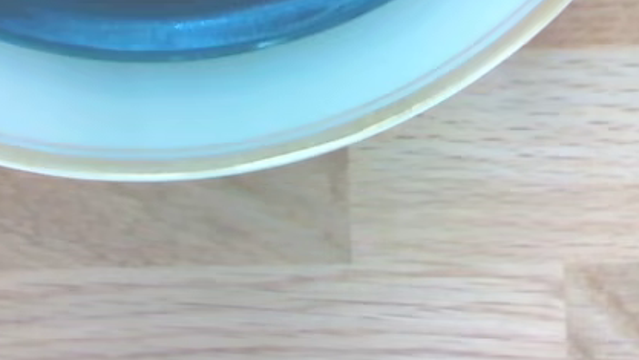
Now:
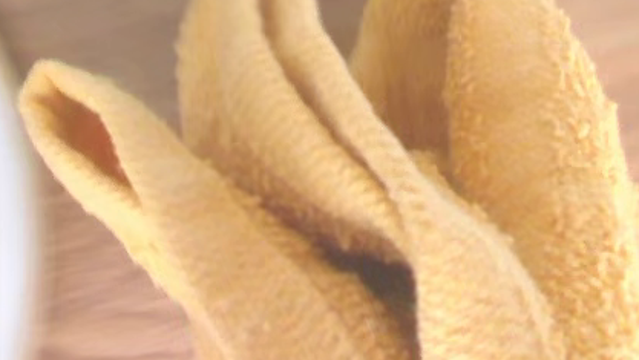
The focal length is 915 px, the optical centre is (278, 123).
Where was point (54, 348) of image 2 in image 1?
out of view
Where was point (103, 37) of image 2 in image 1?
out of view
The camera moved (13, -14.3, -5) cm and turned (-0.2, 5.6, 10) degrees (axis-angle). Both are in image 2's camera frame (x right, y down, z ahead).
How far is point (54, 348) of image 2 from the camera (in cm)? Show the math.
In image 1: out of view, so can't triangulate
Estimated depth ≈ 28.2 cm
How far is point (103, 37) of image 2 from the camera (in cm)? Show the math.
In image 1: out of view, so can't triangulate
Estimated depth ≈ 28.4 cm
